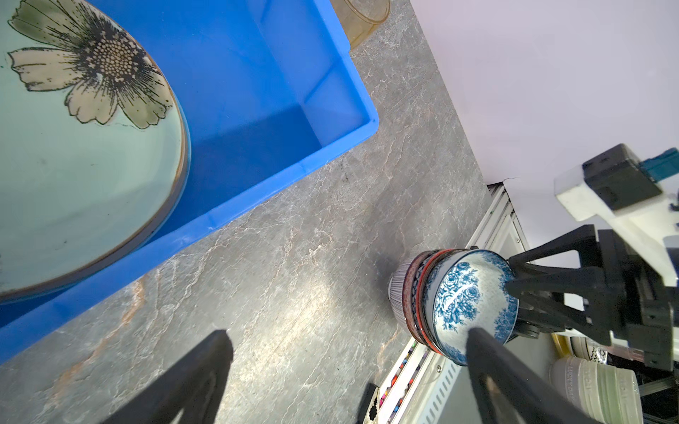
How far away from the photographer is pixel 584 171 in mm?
180

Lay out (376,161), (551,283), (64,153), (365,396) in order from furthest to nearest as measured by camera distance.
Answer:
(376,161), (365,396), (551,283), (64,153)

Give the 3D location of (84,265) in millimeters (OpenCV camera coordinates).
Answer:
(-165, 34, 152)

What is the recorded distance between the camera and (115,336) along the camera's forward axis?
0.190 m

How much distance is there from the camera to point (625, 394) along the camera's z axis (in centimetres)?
48.8

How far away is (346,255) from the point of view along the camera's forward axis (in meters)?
0.320

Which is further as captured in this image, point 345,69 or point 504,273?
point 504,273

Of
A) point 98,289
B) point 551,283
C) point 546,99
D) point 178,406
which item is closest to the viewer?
point 178,406

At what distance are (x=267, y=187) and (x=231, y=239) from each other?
0.339 feet

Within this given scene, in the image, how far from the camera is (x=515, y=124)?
492 millimetres

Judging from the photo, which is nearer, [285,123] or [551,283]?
[551,283]

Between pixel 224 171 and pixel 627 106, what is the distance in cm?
61.5

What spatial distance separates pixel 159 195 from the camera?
180mm

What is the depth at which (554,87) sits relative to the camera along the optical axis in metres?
0.432

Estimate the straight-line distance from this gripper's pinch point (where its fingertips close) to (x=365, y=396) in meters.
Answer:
0.279

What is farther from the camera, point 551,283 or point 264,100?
point 264,100

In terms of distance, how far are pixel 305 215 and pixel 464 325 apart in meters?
0.233

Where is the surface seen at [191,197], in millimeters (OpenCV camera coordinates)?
(-144, -10, 226)

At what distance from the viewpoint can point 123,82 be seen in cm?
18.5

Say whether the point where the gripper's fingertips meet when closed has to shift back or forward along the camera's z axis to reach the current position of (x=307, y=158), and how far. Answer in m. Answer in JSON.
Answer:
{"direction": "forward", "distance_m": 0.101}

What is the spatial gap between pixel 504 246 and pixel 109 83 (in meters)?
0.698

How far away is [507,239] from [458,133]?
276 millimetres

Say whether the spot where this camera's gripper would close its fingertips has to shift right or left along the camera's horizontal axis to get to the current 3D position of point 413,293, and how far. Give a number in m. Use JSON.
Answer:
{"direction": "right", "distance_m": 0.080}

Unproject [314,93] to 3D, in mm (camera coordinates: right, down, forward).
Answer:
(-34, -124, 276)

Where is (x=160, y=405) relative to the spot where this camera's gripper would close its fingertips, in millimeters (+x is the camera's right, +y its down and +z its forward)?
(-47, -3, -32)

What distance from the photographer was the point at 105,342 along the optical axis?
0.187 m

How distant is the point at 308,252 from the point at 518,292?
8.90 inches
